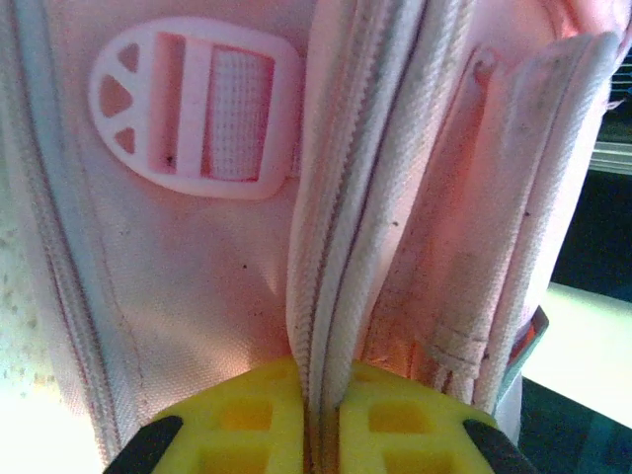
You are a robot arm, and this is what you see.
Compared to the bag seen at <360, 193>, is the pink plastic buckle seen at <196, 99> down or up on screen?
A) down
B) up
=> B
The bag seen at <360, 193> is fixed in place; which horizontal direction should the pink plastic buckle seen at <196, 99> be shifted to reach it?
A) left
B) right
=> B
